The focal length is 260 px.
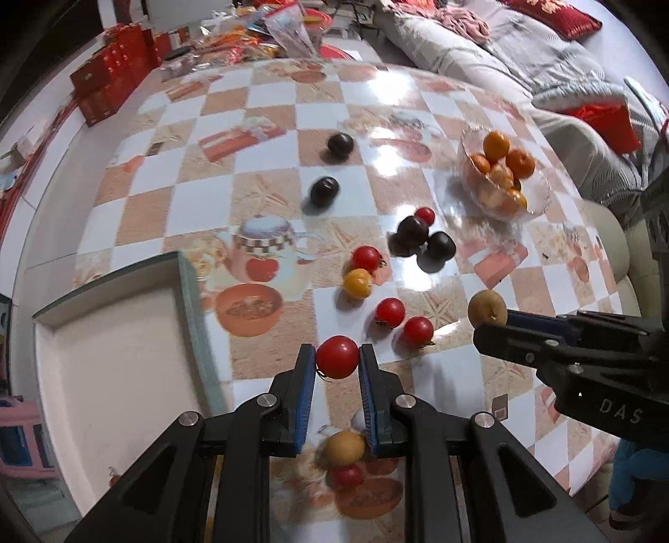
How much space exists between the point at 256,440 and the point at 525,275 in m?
0.284

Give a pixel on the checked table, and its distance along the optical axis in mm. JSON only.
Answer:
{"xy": [268, 176], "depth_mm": 225}

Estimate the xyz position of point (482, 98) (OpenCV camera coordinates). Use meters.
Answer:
(0.280, -0.362, 0.343)

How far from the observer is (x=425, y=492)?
1.69 inches

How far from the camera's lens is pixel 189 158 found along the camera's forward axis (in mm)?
224

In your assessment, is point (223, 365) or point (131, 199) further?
point (131, 199)

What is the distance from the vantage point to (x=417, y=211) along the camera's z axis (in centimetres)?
21.3

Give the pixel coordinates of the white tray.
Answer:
(117, 355)

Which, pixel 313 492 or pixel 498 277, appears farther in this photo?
pixel 498 277

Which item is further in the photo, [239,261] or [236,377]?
[239,261]

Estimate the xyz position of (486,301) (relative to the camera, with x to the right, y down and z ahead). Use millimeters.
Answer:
(85, 9, 130)

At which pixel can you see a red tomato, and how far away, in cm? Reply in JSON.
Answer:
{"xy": [337, 357], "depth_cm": 11.2}

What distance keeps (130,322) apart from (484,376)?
301mm

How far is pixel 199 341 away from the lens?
0.470 ft

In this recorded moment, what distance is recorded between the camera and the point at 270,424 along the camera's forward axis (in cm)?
7.3

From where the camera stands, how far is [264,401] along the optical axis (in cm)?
7.8

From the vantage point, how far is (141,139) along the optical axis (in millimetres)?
229

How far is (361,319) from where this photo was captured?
7.50 inches

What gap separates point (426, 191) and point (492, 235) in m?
0.086

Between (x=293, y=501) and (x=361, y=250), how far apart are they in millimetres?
198
